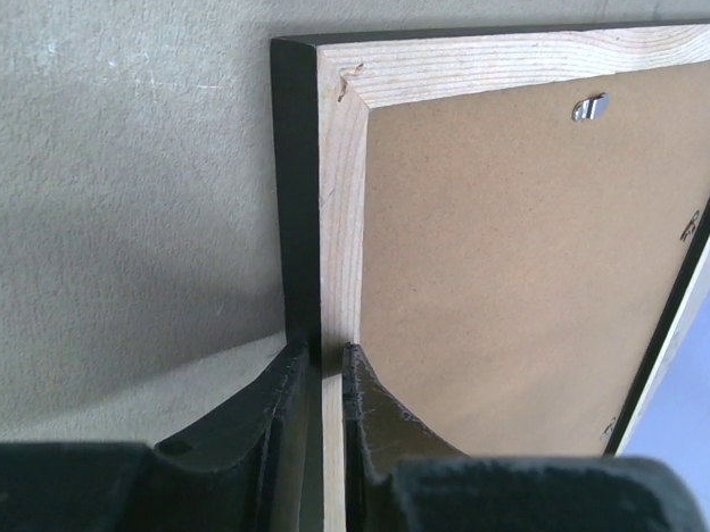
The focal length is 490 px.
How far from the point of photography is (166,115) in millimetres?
108

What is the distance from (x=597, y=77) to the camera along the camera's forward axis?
0.190 metres

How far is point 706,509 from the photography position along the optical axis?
1.858 ft

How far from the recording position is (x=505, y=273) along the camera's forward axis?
0.684ft

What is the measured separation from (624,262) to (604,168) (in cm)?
8.3

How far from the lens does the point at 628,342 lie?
350 millimetres

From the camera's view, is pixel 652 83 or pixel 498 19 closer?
pixel 498 19

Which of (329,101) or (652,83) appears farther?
(652,83)

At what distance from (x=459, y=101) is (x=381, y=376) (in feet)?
0.333

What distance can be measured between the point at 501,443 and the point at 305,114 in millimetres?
240

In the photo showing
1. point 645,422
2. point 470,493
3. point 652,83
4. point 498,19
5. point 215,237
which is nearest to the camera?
point 470,493

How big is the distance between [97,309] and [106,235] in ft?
0.062

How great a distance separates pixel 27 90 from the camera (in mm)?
91

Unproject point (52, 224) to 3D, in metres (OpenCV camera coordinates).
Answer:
(-0.064, -0.009, 0.103)

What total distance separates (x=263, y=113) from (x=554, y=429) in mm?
303

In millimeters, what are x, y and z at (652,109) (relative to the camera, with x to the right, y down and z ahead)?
(139, -73, 228)

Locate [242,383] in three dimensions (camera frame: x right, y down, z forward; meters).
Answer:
(-0.036, 0.037, 0.154)

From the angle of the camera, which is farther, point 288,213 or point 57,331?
point 288,213

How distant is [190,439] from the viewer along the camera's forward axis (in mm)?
75

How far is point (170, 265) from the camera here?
0.404ft

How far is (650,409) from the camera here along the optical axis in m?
0.603

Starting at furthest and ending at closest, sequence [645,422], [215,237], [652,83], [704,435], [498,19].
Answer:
[645,422] → [704,435] → [652,83] → [498,19] → [215,237]

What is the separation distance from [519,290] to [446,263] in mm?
59
